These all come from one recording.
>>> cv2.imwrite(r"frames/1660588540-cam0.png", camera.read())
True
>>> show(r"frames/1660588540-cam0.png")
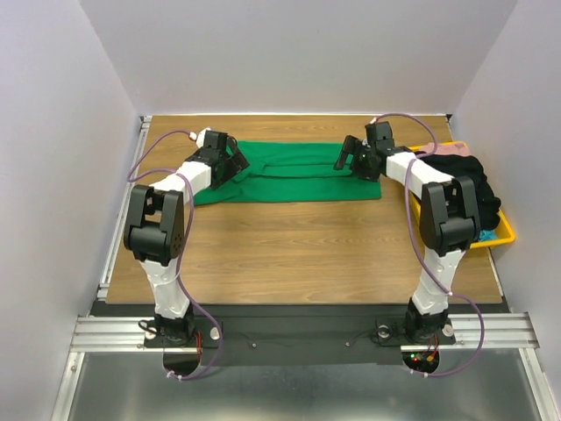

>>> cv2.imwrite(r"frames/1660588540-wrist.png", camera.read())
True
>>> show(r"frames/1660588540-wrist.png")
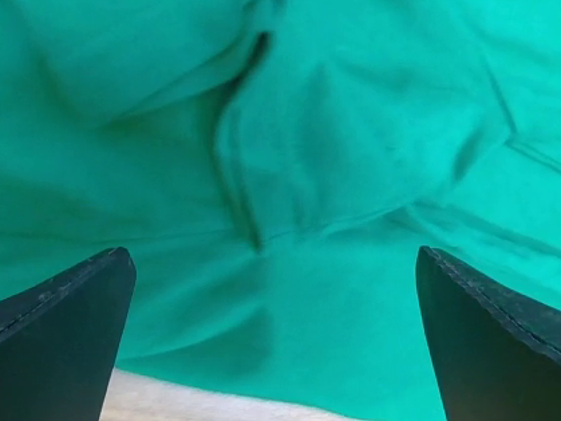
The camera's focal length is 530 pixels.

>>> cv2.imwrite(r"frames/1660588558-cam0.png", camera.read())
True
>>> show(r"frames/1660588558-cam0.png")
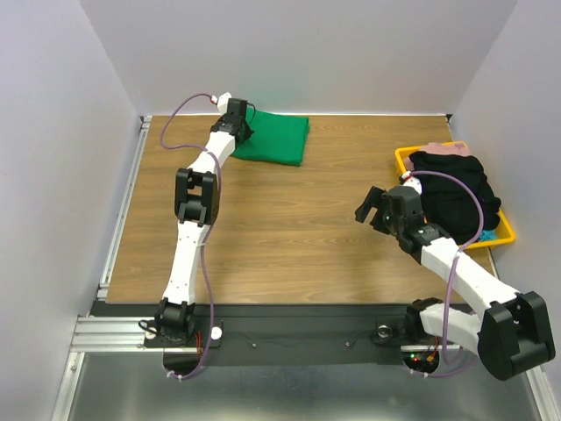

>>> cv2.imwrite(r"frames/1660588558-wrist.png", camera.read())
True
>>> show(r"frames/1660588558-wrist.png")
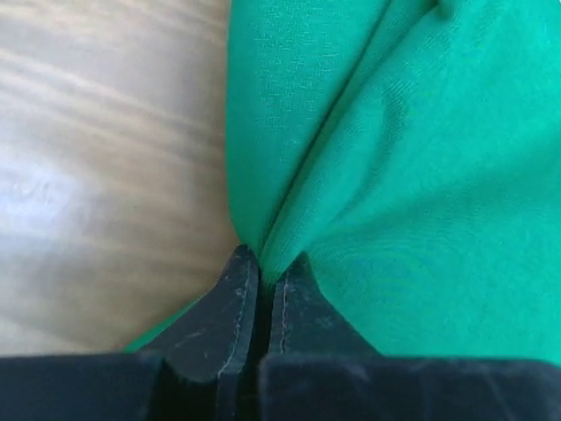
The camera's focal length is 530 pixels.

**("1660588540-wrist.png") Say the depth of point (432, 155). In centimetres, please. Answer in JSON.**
{"answer_cm": 22.2}

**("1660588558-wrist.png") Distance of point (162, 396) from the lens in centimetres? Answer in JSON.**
{"answer_cm": 4.1}

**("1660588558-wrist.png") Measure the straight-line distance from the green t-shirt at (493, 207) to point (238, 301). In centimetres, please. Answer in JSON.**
{"answer_cm": 11.6}

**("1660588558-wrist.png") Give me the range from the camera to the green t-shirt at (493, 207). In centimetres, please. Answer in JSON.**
{"answer_cm": 18.1}

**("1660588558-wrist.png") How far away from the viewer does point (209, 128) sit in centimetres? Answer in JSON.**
{"answer_cm": 15.8}

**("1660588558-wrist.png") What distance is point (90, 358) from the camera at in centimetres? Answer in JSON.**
{"answer_cm": 3.5}

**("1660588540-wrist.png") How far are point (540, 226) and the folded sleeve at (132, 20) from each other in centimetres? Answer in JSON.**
{"answer_cm": 21.3}

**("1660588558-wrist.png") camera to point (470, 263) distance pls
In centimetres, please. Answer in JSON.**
{"answer_cm": 17.9}

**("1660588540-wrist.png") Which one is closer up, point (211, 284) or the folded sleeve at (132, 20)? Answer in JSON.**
{"answer": "folded sleeve at (132, 20)"}

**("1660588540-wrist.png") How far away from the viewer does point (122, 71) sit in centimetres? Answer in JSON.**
{"answer_cm": 16.8}

